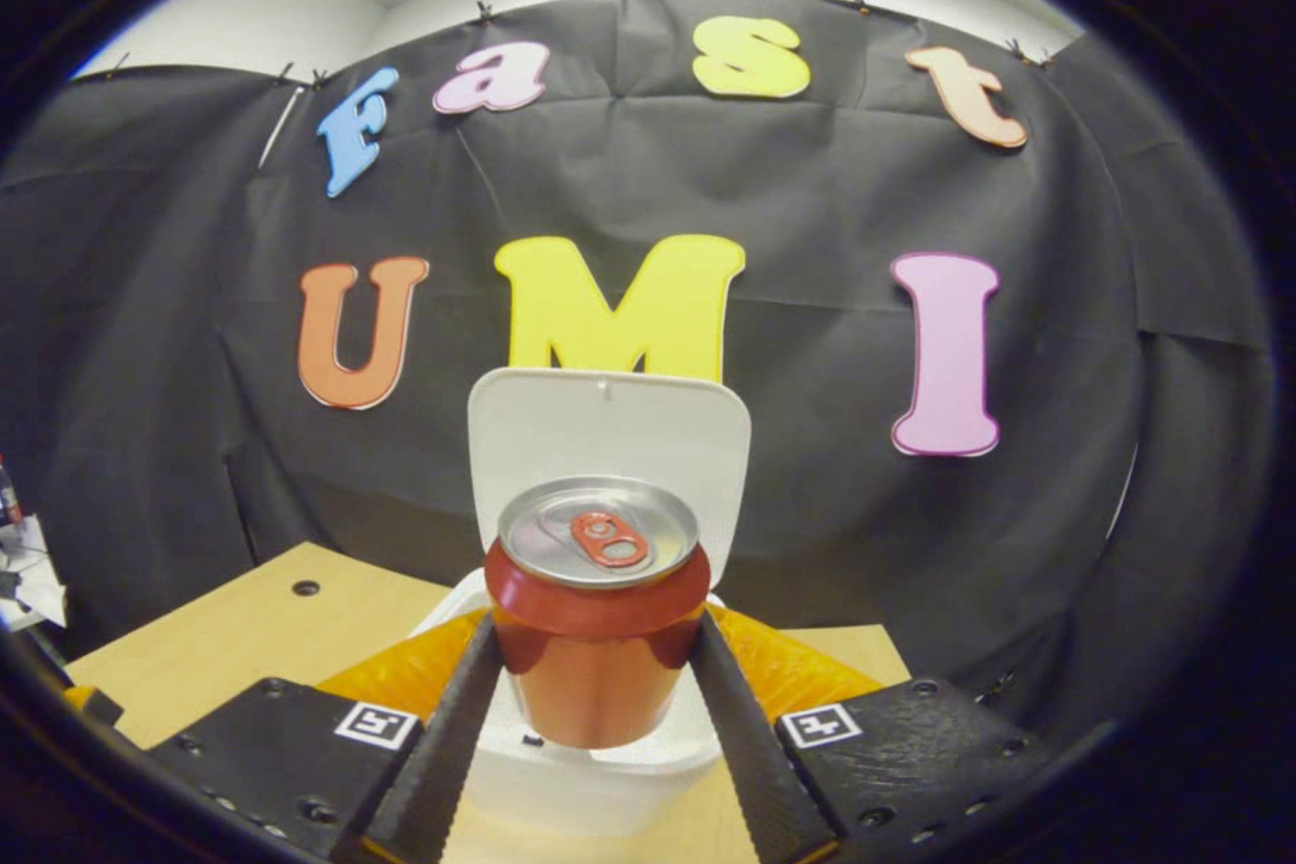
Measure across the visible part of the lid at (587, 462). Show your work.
Physical size ≈ 18.9 cm
Edges: (470, 443), (742, 488)
Apparent size = sqrt((742 - 470)^2 + (488 - 443)^2) = 276 px
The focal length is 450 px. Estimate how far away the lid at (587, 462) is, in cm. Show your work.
Distance from the camera = focal length * physical size / apparent size = 450 * 18.9 / 276 = 30.8 cm
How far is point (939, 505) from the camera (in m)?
0.487
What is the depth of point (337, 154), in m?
0.680
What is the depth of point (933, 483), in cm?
48.3
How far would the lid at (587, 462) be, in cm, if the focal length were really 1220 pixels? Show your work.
Distance from the camera = focal length * physical size / apparent size = 1220 * 18.9 / 276 = 83.5 cm
